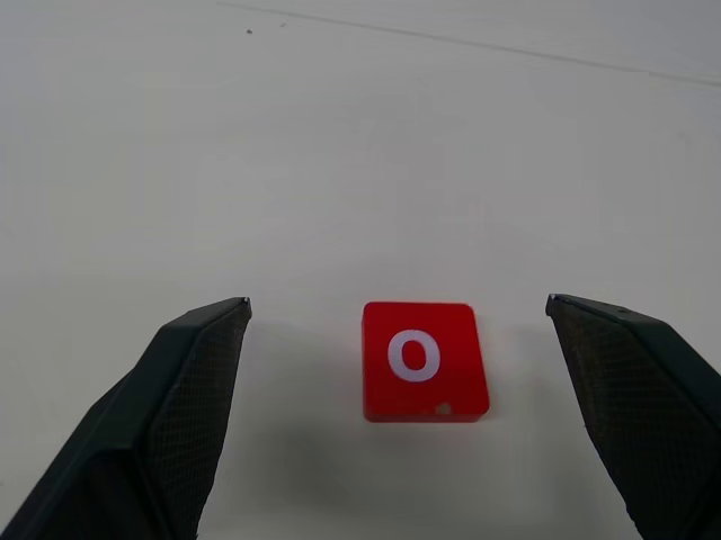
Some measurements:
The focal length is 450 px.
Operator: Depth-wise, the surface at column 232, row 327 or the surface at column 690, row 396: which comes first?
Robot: the surface at column 690, row 396
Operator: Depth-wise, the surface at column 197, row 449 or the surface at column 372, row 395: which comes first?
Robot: the surface at column 197, row 449
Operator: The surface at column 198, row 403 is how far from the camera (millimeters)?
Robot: 71 millimetres
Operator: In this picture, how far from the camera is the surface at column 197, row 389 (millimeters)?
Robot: 71 millimetres
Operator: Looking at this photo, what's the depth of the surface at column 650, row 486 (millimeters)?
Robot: 68 millimetres
